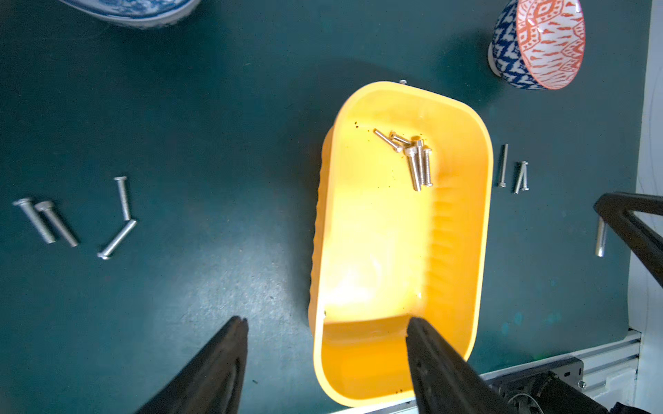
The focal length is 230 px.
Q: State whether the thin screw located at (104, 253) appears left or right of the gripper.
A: It's left for the thin screw located at (104, 253).
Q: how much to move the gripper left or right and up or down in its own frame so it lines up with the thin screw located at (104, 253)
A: Move 6.7in left and 1.0in down.
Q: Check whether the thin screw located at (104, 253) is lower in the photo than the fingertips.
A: No.
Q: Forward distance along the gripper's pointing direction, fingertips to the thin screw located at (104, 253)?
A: That'd be 3.1in.
